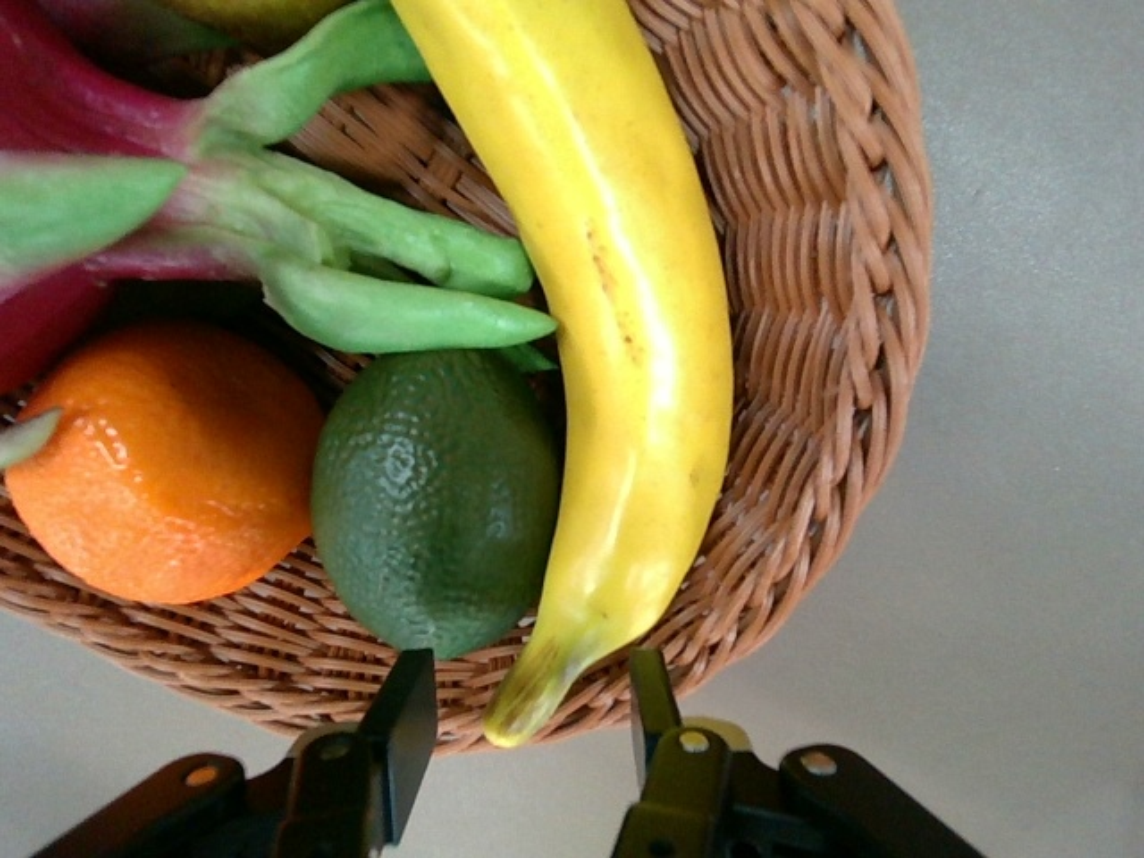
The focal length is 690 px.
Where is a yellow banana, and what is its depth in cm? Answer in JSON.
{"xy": [555, 90], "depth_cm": 12.8}
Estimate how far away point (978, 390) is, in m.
0.21
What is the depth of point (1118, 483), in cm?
21.6
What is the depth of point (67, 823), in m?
0.33
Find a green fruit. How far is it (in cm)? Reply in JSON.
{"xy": [435, 469], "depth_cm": 15.0}
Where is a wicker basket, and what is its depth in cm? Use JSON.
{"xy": [792, 90], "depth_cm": 12.9}
